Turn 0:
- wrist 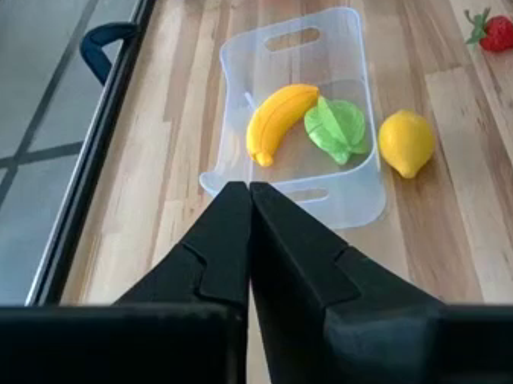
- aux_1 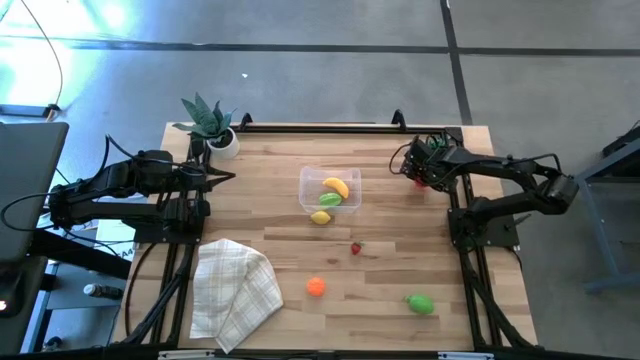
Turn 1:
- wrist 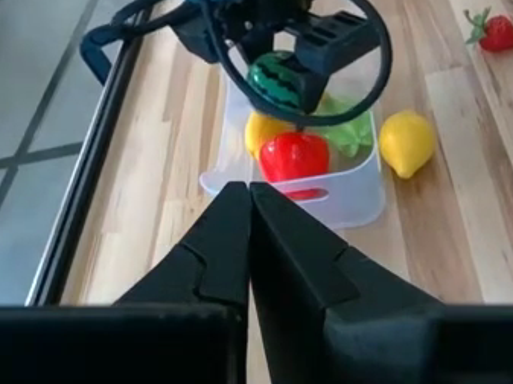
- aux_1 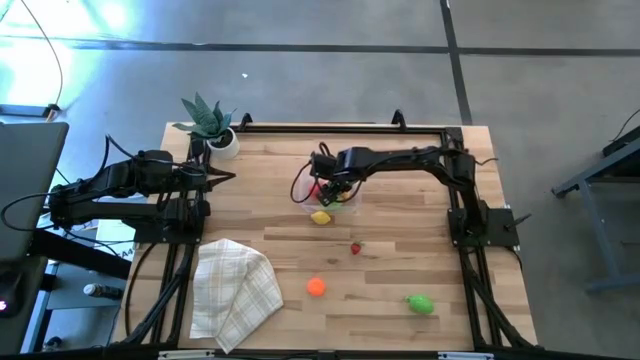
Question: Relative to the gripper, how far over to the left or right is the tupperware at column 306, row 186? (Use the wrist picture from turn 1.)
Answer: 59 mm right.

